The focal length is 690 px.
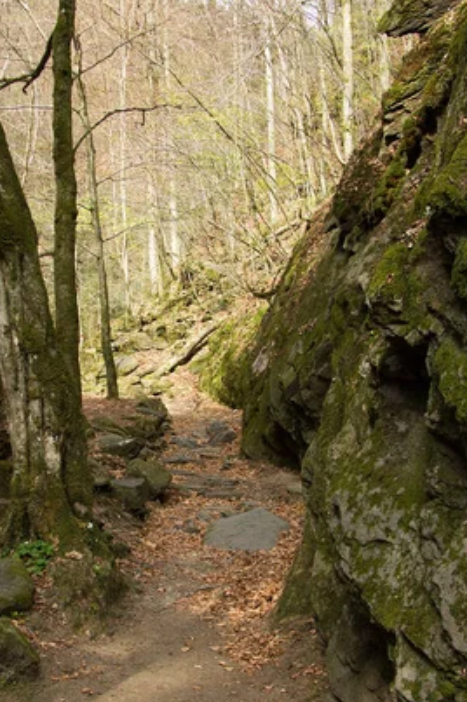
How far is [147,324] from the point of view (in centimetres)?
2943

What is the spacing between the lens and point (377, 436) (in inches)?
220

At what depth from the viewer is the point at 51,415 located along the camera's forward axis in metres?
7.52

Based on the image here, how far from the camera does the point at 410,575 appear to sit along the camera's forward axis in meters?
4.55

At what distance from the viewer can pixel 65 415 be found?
7.64 meters

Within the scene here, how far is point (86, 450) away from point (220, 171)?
47.6ft

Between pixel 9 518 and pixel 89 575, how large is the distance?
1132 mm

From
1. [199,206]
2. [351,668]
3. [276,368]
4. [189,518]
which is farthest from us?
[199,206]

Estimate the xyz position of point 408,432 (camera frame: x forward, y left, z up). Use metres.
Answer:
(5.34, -1.33, -0.63)

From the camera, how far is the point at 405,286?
17.5 ft

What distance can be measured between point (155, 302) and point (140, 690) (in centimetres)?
2553

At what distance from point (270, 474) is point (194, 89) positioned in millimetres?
11087

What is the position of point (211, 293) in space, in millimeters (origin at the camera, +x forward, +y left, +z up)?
(27557, 886, 2270)

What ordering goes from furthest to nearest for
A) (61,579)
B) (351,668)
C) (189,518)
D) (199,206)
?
(199,206) > (189,518) > (61,579) > (351,668)

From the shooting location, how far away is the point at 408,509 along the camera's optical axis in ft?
15.9

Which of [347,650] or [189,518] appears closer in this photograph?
[347,650]

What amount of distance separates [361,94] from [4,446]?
10.7 m

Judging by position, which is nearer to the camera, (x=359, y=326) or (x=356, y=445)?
(x=356, y=445)

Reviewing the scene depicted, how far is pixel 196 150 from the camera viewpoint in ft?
70.2

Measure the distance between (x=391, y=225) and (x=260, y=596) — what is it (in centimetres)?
441

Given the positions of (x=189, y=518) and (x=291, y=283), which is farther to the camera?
(x=291, y=283)

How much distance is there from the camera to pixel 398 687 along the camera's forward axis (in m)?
4.18

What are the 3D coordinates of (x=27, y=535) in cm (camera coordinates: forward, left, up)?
(739, 228, -204)
